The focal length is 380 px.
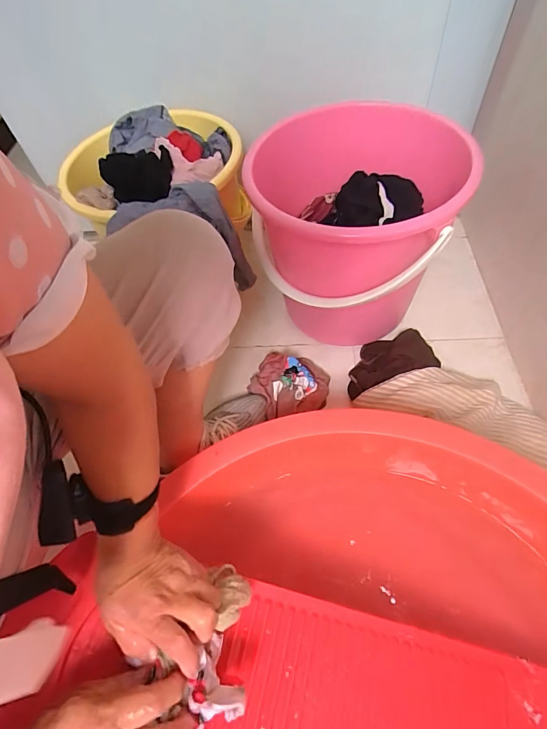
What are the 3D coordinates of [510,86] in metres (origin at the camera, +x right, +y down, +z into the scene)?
(0.481, -0.565, 0.781)

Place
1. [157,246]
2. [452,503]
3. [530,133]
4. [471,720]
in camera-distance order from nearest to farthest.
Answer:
[157,246] < [471,720] < [452,503] < [530,133]

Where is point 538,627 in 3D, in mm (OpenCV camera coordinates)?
(327, 325, 476)

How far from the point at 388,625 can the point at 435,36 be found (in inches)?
41.59

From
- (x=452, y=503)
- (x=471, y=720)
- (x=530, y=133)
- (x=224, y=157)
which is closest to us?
(x=471, y=720)

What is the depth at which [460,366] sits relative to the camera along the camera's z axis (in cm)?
75.5

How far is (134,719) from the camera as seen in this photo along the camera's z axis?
0.30m

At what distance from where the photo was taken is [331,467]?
1.901ft

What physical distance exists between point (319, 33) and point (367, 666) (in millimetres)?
933

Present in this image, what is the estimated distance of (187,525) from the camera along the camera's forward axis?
21.81 inches

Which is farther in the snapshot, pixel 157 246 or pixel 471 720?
pixel 471 720

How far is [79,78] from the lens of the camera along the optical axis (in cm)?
93.5

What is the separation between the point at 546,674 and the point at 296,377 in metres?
0.50

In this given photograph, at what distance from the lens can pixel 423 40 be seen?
2.518ft

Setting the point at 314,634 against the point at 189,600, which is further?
the point at 314,634

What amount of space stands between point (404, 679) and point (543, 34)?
1.04 metres

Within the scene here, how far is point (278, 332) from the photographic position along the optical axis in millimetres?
816

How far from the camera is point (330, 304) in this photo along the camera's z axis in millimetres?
605

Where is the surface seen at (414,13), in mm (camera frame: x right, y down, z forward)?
(243, -607, 664)

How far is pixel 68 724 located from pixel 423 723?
0.35 metres

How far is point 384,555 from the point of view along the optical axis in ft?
1.84

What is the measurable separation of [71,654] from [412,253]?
2.012 feet

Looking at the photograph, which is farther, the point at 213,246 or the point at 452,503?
the point at 452,503
